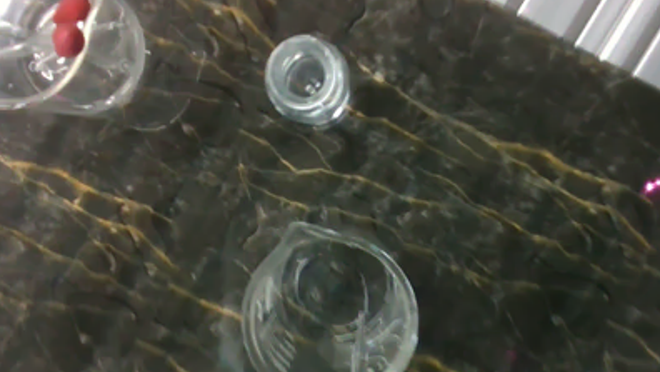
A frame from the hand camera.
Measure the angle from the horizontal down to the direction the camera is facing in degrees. 87 deg
